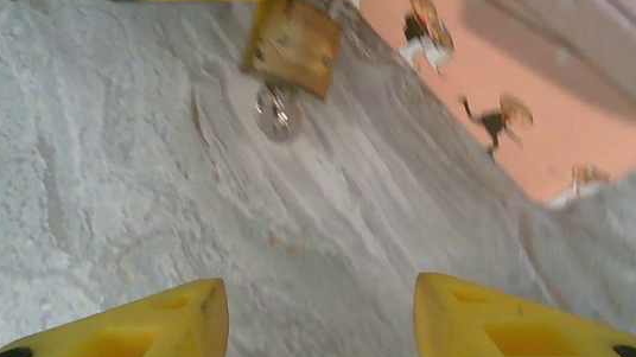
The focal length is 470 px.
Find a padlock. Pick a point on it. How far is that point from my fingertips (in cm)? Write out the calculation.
Where the fingertips would meet: pixel (321, 298), depth ≈ 9.4 cm
Padlock: pixel (293, 48), depth ≈ 13.1 cm
Ahead = object depth - fingertip depth = 13.1 - 9.4 = 3.7 cm
Right of the fingertips ≈ -0.7 cm
Down from the fingertips ≈ -5.7 cm
Total distance = sqrt(ahead^2 + right^2 + down^2) = sqrt(3.7^2 + (-0.7)^2 + (-5.7)^2) = 6.8 cm
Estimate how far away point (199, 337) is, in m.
0.076
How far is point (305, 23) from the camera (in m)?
0.131
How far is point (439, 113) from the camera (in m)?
0.187
